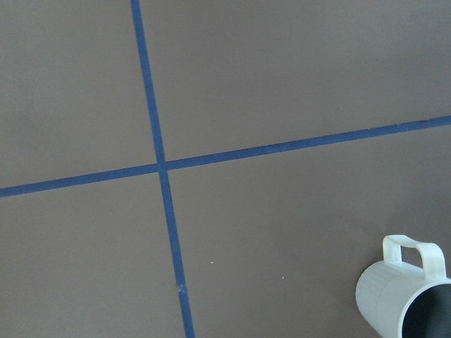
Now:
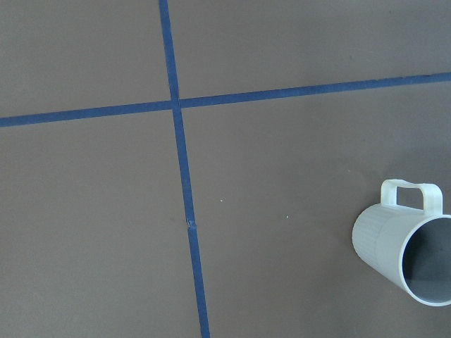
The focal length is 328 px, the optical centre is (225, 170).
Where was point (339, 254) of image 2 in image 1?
[342, 317]
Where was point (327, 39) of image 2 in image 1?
[312, 92]
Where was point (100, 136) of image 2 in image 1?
[89, 202]
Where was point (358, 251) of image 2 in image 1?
[362, 313]
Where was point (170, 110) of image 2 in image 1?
[157, 173]
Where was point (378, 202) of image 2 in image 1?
[381, 259]
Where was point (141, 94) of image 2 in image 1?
[128, 158]
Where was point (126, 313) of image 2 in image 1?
out of view
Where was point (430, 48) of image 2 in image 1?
[424, 92]
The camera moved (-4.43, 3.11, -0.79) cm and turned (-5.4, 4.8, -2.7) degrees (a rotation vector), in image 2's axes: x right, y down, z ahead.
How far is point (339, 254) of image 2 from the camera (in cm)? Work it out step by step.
Match in image 1: (342, 317)
Lens distortion: small
Without the rotation = (342, 317) rotated by (5.4, -4.8, 2.7) degrees = (302, 283)
Parallax in x = 302 - 339 = -37 px
Pixels from centre = 302 - 225 = 77 px
Depth = (focal length × move right - pixels from centre × move ahead) / parallax = (328 × (-4.43) - 77 × (-0.79)) / (-37) = (-1453.04 - (-60.83)) / (-37) = -1392.21 / (-37) = 37.6 cm
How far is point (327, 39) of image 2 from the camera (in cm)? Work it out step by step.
Match in image 1: (312, 92)
Lens distortion: small
Without the rotation = (312, 92) rotated by (5.4, -4.8, 2.7) degrees = (289, 64)
Parallax in x = 289 - 327 = -38 px
Pixels from centre = 289 - 225 = 64 px
Depth = (focal length × move right - pixels from centre × move ahead) / parallax = (328 × (-4.43) - 64 × (-0.79)) / (-38) = (-1453.04 - (-50.56)) / (-38) = -1402.48 / (-38) = 36.9 cm
